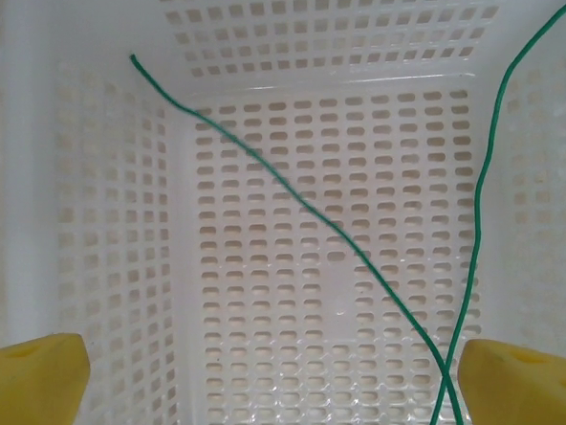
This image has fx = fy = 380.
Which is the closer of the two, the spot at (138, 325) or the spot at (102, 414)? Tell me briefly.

The spot at (102, 414) is nearer the lens.

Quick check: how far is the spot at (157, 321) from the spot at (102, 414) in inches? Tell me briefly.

Looks like 2.2 inches.

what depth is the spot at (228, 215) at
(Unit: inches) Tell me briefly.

Close to 9.3 inches.

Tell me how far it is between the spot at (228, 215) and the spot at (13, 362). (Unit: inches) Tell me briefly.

Roughly 6.5 inches.

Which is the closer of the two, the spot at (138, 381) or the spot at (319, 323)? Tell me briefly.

The spot at (138, 381), it seems.

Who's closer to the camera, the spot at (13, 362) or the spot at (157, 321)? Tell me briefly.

The spot at (13, 362) is nearer.

